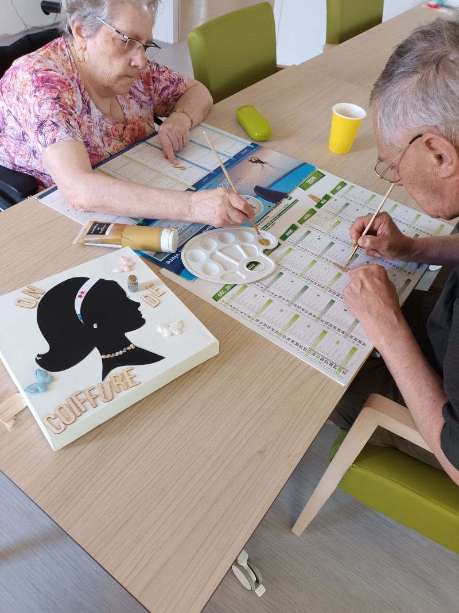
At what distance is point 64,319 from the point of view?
757 millimetres

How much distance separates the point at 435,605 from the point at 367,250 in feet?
3.56

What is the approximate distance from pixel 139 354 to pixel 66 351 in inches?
4.7

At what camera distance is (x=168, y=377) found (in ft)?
2.38

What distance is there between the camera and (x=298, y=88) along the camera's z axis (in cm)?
163

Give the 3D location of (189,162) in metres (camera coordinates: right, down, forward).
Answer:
(-0.12, -0.42, 1.23)

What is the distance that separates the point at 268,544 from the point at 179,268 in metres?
0.94

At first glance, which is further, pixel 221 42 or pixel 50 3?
pixel 50 3

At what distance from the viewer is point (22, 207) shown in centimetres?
104

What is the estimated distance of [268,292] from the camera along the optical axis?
91cm

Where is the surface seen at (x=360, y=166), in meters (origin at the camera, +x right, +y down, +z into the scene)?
(0.40, -0.43, 1.31)

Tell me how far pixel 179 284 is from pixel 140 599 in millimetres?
558

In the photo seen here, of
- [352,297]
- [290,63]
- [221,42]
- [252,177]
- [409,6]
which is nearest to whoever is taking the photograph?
[352,297]

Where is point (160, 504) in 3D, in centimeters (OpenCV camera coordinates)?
(-10, 28, 60)

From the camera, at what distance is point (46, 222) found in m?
1.00

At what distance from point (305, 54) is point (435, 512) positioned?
3.98 metres

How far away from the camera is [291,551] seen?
4.34ft

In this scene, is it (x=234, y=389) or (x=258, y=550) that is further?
(x=258, y=550)

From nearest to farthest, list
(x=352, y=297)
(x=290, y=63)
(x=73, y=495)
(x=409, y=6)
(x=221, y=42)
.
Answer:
(x=73, y=495)
(x=352, y=297)
(x=221, y=42)
(x=409, y=6)
(x=290, y=63)

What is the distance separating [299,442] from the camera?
2.26ft

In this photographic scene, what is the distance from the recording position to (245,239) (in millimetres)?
1014

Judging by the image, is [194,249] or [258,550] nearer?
[194,249]

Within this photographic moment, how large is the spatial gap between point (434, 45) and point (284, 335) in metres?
0.60
